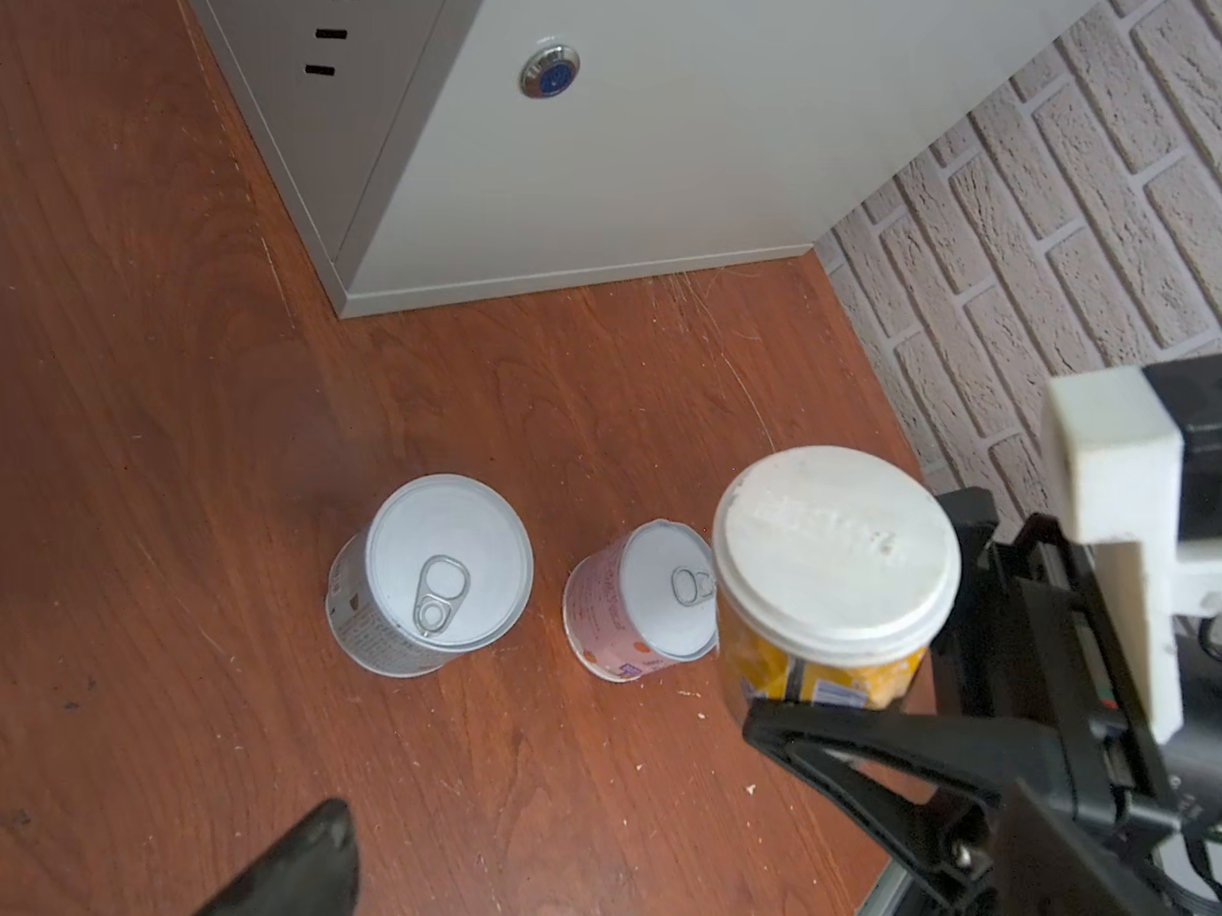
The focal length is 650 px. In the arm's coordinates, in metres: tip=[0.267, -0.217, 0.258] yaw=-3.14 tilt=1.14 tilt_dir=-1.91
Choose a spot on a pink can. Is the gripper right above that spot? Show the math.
Pink can: at (641, 602)
Where the gripper would land: (304, 875)
Gap right in the image ≈ 0.119 m
Gap up in the image ≈ 0.115 m
Image right, in the arm's axes = (cos(yaw), sin(yaw)) = (cos(-3.14), sin(-3.14)) = (-1.000, -0.002)
Image up, in the arm's axes = (-sin(yaw), cos(yaw)) = (0.002, -1.000)
Move = gap right * image right + gap up * image up = 0.119 * (-1.000, -0.002) + 0.115 * (0.002, -1.000) = (-0.119, -0.115) m
Target = tip + move = (0.267, -0.217) + (-0.119, -0.115) = (0.148, -0.332) m
Length of the move = sqrt((-0.119)^2 + (-0.115)^2) = 0.165 m
Lined up (within 0.02 m)? 0.165 >= 0.02, so no
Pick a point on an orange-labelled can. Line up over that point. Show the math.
Orange-labelled can: at (835, 554)
Where the gripper would land: (304, 875)
Gap right in the image ≈ 0.069 m
Gap up in the image ≈ 0.066 m
Image right, in the arm's axes = (cos(yaw), sin(yaw)) = (cos(-3.14), sin(-3.14)) = (-1.000, -0.002)
Image up, in the arm's axes = (-sin(yaw), cos(yaw)) = (0.002, -1.000)
Move = gap right * image right + gap up * image up = 0.069 * (-1.000, -0.002) + 0.066 * (0.002, -1.000) = (-0.069, -0.066) m
Target = tip + move = (0.267, -0.217) + (-0.069, -0.066) = (0.198, -0.283) m
Length of the move = sqrt((-0.069)^2 + (-0.066)^2) = 0.095 m
Lined up already (within 0.02 m)? 0.095 >= 0.02, so no
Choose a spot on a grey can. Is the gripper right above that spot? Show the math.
Grey can: at (428, 574)
Where the gripper would land: (304, 875)
Gap right in the image ≈ 0.008 m
Gap up in the image ≈ 0.103 m
Image right, in the arm's axes = (cos(yaw), sin(yaw)) = (cos(-3.14), sin(-3.14)) = (-1.000, -0.002)
Image up, in the arm's axes = (-sin(yaw), cos(yaw)) = (0.002, -1.000)
Move = gap right * image right + gap up * image up = 0.008 * (-1.000, -0.002) + 0.103 * (0.002, -1.000) = (-0.008, -0.103) m
Target = tip + move = (0.267, -0.217) + (-0.008, -0.103) = (0.259, -0.320) m
Length of the move = sqrt((-0.008)^2 + (-0.103)^2) = 0.103 m
Lined up (within 0.02 m)? 0.103 >= 0.02, so no
